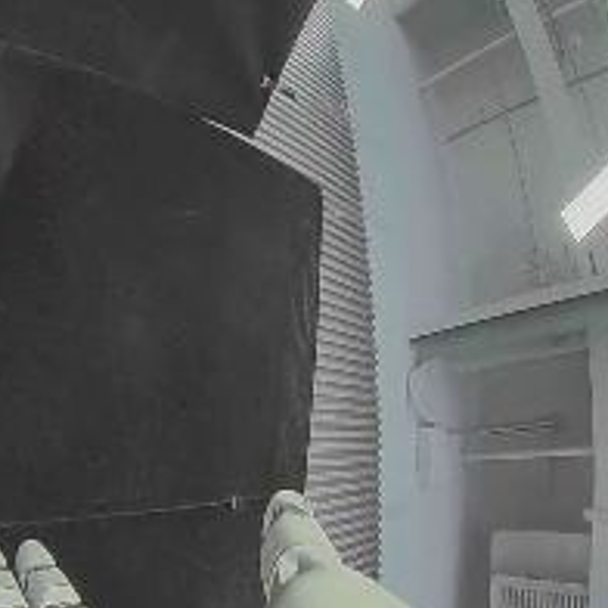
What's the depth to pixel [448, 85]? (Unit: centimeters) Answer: 267.4 cm.
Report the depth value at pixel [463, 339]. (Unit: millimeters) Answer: 1908 mm.
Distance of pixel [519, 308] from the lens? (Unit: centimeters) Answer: 175.2 cm.
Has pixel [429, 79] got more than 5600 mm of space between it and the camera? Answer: Nope.
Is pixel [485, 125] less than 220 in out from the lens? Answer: Yep.
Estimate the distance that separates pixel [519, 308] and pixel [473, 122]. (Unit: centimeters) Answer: 119.6 cm.
